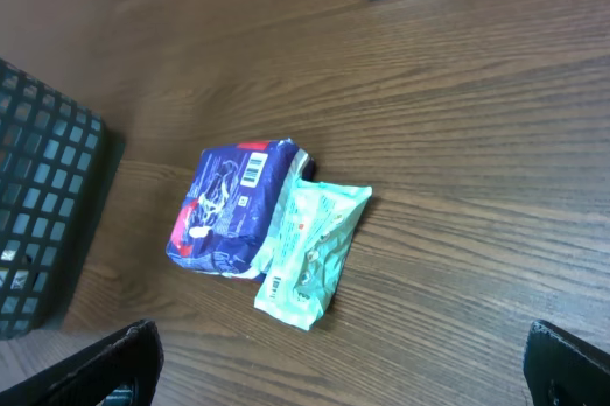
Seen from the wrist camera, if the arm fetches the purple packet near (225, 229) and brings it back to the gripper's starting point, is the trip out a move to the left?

yes

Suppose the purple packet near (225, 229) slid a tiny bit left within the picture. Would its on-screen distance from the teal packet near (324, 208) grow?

yes

